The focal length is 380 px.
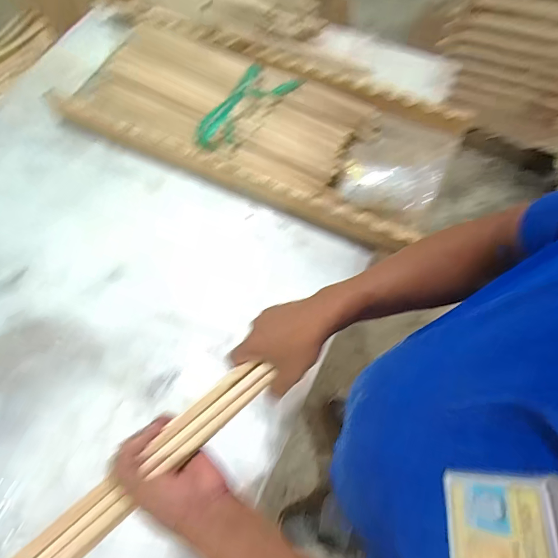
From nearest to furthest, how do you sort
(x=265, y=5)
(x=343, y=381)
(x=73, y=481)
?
(x=73, y=481), (x=265, y=5), (x=343, y=381)

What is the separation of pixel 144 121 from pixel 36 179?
26.1cm

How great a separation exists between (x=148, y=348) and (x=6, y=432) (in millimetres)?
257

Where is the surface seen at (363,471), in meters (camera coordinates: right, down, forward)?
(0.079, 0.179, 0.353)

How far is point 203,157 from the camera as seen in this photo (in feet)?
2.615

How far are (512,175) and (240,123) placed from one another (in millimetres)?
1394

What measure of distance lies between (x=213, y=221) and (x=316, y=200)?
21.2 centimetres

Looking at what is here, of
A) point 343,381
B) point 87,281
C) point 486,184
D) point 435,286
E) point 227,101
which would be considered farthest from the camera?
point 486,184

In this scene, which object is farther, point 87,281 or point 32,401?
point 87,281

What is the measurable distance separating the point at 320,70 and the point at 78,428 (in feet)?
2.930

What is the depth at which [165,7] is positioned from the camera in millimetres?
928

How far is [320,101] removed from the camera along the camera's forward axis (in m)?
0.847

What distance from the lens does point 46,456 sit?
1.995 ft

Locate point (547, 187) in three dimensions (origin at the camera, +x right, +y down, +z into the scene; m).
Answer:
(1.170, -0.396, 1.652)

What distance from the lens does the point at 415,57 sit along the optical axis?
0.990 metres

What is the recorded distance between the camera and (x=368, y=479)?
1.121ft

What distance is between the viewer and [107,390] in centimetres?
66.1

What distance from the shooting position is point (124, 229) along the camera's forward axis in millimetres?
740

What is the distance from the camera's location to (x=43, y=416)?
640mm

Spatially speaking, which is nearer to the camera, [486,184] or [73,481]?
[73,481]

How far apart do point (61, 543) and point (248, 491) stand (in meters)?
0.303

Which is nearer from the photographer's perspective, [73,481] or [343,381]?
[73,481]

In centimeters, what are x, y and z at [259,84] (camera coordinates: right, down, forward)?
(-4.6, -44.7, 87.2)
